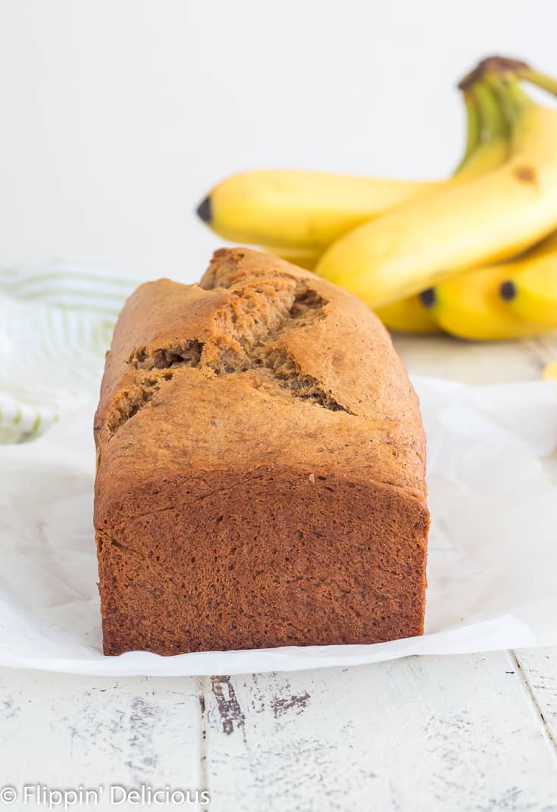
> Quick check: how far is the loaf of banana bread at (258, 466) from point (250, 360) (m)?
About 0.061 m.
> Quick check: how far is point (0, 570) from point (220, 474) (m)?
About 0.110 m.
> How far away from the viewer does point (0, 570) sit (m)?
About 0.575 m.
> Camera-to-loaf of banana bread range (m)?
About 0.522 m.
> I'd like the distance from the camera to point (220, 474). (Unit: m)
About 0.522 m.
